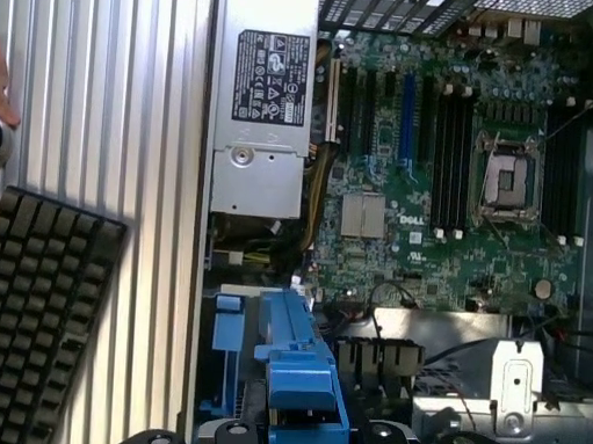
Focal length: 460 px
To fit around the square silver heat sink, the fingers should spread 4 cm.
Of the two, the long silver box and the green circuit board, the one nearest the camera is the long silver box.
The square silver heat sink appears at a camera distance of 46 cm.
